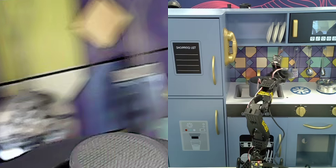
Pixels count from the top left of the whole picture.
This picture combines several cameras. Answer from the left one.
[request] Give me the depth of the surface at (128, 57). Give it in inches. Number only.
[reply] 13.5
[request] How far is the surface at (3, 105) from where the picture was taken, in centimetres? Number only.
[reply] 32.1
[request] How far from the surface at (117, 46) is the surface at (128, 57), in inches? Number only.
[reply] 0.5
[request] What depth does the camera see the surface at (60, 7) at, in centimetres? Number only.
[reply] 31.3
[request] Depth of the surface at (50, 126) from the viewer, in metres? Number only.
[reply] 0.337
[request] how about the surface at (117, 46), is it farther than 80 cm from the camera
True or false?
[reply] false
